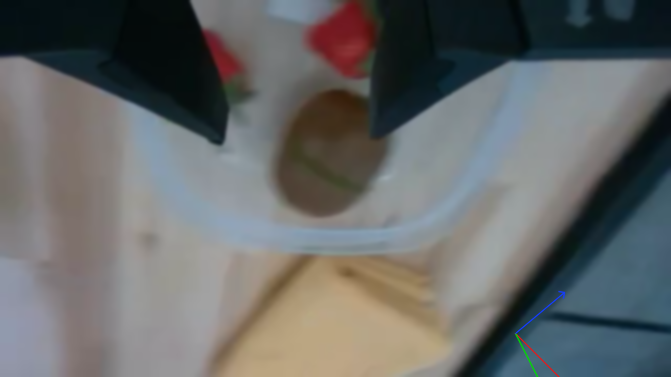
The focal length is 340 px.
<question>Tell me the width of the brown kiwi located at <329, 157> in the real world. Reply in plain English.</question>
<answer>Roughly 0.045 m.</answer>
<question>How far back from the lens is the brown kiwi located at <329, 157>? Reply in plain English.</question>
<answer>The depth is 0.149 m.</answer>
